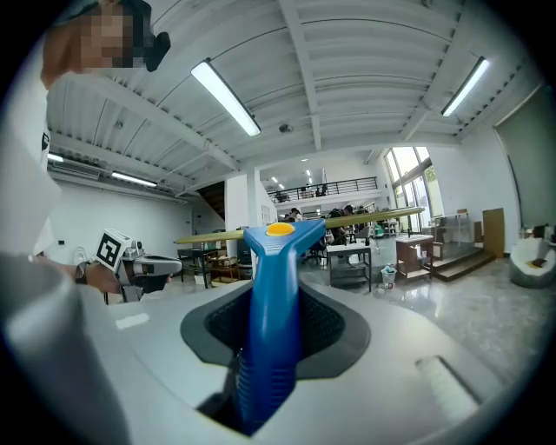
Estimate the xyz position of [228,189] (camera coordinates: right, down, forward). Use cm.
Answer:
(-135.9, -81.6, 341.4)

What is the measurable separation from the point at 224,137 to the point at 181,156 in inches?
46.57

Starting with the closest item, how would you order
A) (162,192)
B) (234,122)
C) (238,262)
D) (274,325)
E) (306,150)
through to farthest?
1. (274,325)
2. (234,122)
3. (306,150)
4. (238,262)
5. (162,192)

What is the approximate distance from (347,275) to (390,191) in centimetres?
396.4

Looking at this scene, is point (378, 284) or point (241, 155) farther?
point (241, 155)

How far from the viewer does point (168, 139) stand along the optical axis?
1.80 meters

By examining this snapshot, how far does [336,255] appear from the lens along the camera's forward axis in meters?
2.05

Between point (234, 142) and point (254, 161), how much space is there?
0.70m

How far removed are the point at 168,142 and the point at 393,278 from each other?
15.783ft

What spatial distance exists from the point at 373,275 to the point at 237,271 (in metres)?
2.81

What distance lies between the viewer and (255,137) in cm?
226.4

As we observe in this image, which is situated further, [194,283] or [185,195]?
[185,195]

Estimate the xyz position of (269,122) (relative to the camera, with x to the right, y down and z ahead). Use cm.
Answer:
(-13.7, -160.2, 191.3)

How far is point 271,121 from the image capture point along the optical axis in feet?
6.15

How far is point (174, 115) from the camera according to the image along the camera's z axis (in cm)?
135.3

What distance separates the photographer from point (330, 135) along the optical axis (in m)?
2.26

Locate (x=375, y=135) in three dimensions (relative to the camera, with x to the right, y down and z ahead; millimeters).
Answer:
(2021, -1735, 2080)

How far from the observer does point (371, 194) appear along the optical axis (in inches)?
180.65

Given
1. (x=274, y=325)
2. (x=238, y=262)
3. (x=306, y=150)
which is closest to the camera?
(x=274, y=325)

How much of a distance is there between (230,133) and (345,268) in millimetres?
3272

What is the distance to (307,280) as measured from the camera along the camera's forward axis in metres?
2.50

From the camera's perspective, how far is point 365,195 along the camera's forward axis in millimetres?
4672

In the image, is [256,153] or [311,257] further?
[311,257]
